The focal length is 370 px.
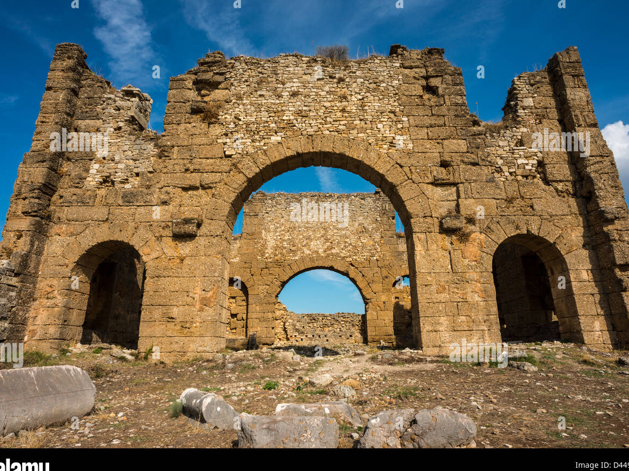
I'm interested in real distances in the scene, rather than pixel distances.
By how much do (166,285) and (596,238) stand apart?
358 inches

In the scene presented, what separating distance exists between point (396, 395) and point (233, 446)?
8.15 feet

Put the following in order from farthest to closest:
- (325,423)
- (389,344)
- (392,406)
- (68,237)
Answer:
(389,344)
(68,237)
(392,406)
(325,423)

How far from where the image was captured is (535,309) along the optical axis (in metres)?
9.79

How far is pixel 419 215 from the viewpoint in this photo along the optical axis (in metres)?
8.01

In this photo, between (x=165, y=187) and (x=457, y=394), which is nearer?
(x=457, y=394)

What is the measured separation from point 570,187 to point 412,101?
13.3ft

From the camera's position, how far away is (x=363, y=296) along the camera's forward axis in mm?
14804

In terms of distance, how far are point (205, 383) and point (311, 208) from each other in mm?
11284

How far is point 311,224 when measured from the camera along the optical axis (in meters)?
16.0

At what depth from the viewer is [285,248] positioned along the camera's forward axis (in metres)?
15.6

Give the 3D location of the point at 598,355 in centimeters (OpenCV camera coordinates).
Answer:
(536, 225, 688)

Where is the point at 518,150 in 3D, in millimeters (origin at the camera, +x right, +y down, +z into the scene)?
(4731, -1975, 8531)

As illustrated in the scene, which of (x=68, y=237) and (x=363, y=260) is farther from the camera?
(x=363, y=260)

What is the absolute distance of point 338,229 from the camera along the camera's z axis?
15.8 metres

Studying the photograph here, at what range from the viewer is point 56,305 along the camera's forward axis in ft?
25.2

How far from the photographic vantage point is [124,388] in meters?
5.75

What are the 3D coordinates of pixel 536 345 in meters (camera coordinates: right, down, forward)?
(4.50, 2.23, 7.41)

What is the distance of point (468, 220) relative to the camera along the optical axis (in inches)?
312

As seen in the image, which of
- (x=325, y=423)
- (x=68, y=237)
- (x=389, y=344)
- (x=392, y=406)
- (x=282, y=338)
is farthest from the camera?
(x=282, y=338)

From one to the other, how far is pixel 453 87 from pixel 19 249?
1019 cm

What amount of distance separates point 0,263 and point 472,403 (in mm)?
8550
